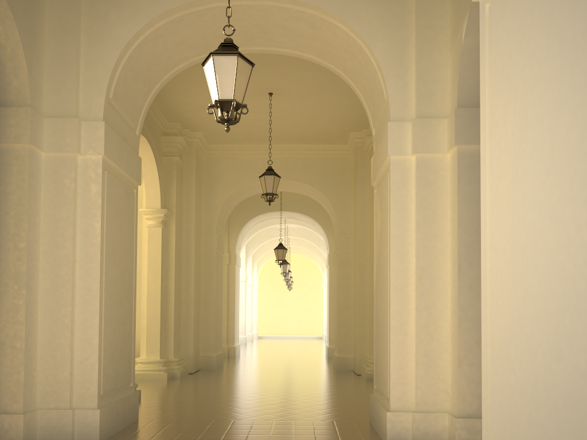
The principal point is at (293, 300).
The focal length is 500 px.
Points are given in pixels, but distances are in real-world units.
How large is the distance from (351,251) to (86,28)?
9635mm

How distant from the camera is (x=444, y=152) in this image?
6.10 meters

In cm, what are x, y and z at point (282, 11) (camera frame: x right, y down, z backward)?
(-15, -381, -662)

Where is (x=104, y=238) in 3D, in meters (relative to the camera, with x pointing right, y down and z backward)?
(-2.42, -0.78, -6.41)

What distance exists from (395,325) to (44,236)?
4.44m

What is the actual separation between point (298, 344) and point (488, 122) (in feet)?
86.3

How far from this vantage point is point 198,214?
1427cm

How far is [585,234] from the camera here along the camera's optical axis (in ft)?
6.42

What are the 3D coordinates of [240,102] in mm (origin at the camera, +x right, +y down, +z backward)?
(-496, -1850, -4694)

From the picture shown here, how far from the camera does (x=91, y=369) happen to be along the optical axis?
6.20 meters

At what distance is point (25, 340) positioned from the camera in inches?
230

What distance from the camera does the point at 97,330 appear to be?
6.21 meters

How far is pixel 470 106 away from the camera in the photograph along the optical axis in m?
5.84

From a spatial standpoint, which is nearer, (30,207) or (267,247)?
(30,207)

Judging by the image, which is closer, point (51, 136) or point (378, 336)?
point (51, 136)

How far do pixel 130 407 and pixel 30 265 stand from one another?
2.48 m

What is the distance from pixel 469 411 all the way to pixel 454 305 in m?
1.23

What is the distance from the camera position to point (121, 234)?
6.99m

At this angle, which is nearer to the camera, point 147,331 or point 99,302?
point 99,302

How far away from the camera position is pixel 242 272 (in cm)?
2833

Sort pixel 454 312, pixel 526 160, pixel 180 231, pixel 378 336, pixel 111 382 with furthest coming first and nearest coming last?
pixel 180 231, pixel 378 336, pixel 111 382, pixel 454 312, pixel 526 160

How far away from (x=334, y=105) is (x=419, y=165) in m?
6.55

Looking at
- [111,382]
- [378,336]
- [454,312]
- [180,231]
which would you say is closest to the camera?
[454,312]
